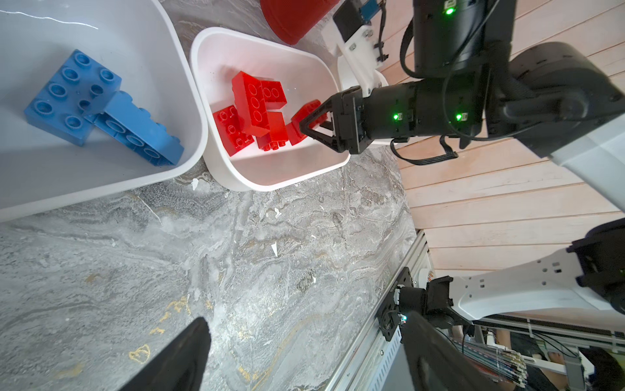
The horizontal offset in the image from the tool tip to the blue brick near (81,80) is eighteen centimetres left.
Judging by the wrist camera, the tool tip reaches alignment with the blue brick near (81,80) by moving up.
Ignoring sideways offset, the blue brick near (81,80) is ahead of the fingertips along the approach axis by thirteen centimetres.
